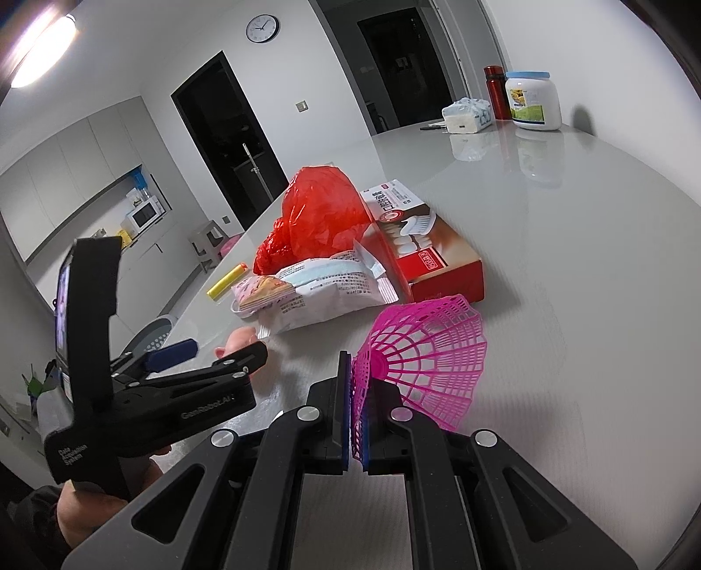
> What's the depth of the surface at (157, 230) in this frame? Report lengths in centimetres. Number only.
220.8
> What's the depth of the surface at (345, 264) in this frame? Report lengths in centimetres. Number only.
21.6
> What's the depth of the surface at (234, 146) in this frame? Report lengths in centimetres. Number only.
256.2
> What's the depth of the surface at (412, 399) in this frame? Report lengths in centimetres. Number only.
13.5
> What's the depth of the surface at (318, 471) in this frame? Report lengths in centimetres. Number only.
6.9
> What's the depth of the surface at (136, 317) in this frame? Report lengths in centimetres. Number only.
197.4
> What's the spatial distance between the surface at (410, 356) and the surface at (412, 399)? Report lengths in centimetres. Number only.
2.4
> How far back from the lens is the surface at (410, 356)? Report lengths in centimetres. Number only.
13.6
